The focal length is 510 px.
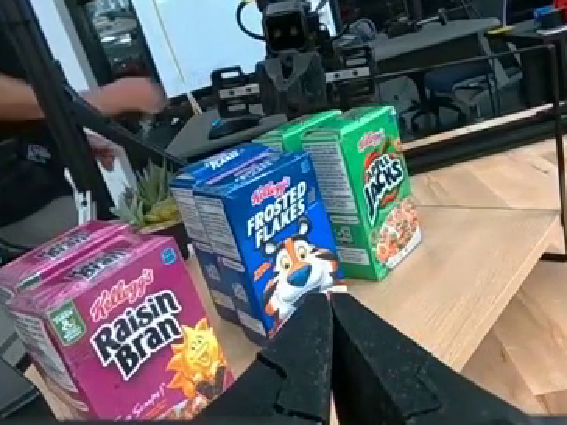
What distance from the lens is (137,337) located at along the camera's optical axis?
9.32 inches

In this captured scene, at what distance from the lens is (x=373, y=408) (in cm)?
7.0

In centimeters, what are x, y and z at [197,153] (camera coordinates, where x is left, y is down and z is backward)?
(19.6, -13.4, -115.8)

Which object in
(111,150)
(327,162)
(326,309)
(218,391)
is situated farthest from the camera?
(111,150)

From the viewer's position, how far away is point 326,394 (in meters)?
0.065

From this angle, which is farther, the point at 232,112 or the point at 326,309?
the point at 232,112

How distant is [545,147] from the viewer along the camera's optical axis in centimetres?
70.8

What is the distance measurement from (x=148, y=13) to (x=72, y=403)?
407.5 cm

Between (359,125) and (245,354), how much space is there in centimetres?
18.8

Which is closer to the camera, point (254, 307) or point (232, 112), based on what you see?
point (254, 307)

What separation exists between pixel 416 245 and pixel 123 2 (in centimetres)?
402.9

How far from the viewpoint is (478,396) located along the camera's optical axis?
62mm

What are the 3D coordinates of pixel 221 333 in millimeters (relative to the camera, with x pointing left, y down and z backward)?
(48, 96, -398)

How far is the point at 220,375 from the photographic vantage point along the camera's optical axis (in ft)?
0.892

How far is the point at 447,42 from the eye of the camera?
1113mm

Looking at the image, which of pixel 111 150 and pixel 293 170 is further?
pixel 111 150

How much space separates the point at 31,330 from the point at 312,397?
0.674 ft

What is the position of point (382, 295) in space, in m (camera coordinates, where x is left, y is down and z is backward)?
(-0.075, 0.062, -0.379)

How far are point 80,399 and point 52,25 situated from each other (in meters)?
4.041

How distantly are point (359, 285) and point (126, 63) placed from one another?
13.055 ft

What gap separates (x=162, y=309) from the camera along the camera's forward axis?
0.811 ft

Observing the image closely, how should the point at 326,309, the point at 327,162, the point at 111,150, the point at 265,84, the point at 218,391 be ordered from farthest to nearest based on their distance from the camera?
the point at 111,150 > the point at 265,84 > the point at 327,162 > the point at 218,391 > the point at 326,309

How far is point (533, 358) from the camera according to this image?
339mm
